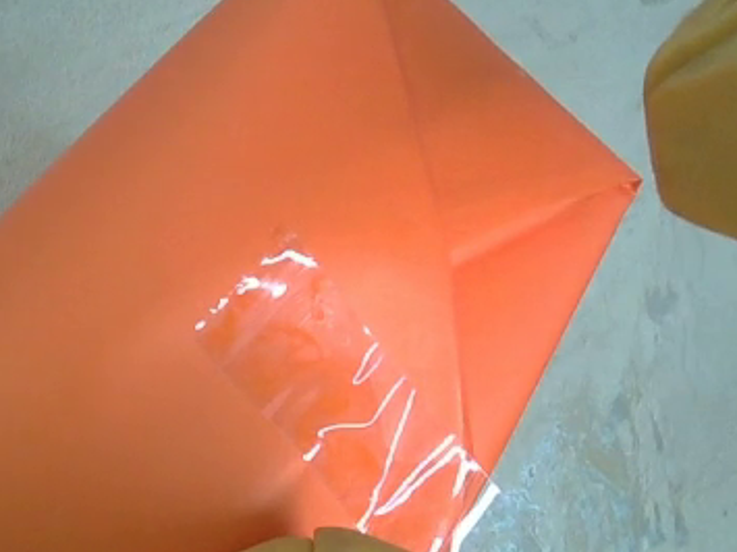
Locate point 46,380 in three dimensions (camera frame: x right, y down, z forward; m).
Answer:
(-0.033, 0.011, 0.080)

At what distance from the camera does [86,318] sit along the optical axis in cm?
8.3

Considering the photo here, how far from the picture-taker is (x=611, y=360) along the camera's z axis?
35.5 centimetres

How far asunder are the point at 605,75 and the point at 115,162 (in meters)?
0.330

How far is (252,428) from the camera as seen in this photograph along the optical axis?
0.090m

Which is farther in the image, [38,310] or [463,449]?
[463,449]

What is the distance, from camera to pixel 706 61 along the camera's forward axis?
8.5 centimetres

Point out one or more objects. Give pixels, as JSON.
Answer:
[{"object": "clear tape strip", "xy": [322, 382]}]

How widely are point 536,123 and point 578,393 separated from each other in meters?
0.237

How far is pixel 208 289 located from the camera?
89 millimetres

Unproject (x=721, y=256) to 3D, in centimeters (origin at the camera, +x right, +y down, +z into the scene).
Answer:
(17.2, -1.0, 41.0)

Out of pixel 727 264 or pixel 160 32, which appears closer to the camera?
pixel 160 32

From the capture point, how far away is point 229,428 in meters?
0.089

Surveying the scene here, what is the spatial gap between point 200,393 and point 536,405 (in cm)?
25.7

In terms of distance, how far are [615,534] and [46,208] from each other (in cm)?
30.9

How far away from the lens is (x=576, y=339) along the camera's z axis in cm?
34.5

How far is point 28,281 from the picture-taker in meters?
0.083

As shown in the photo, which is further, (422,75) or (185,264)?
(422,75)
